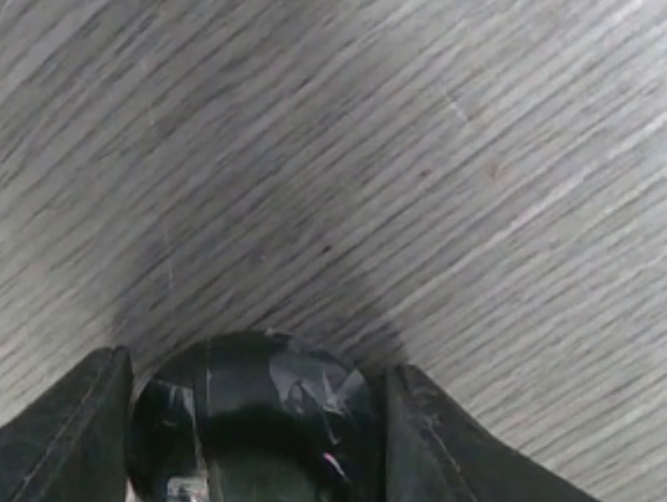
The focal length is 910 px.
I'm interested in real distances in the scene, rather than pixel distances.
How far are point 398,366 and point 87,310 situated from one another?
0.168 ft

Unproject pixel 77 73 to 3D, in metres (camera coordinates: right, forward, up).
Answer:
(-0.038, 0.132, 0.026)

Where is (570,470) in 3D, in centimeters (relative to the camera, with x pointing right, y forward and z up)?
(4.0, 15.7, -3.7)

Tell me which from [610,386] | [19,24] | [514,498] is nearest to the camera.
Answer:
[514,498]

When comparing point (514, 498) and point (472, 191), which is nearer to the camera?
point (514, 498)

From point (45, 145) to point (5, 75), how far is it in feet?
0.04

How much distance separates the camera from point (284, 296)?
145 millimetres

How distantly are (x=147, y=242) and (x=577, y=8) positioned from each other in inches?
2.83

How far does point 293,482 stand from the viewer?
5.24 inches

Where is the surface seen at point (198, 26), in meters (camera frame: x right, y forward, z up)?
(-0.019, 0.130, 0.032)

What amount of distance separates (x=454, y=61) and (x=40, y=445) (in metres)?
0.08

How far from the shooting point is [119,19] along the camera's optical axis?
12.9cm

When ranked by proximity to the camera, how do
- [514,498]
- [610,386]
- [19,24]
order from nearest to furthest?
[514,498], [19,24], [610,386]

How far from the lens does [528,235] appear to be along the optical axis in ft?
0.46

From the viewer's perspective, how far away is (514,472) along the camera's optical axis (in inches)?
3.81

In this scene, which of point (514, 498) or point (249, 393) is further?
point (249, 393)

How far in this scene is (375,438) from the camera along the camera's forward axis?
140 mm

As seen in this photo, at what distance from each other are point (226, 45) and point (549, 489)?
0.247 ft

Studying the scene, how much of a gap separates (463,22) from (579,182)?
3.0 cm

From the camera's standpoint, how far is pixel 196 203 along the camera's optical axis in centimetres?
14.0

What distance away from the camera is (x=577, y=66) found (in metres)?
0.13

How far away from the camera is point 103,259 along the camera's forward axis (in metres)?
0.14
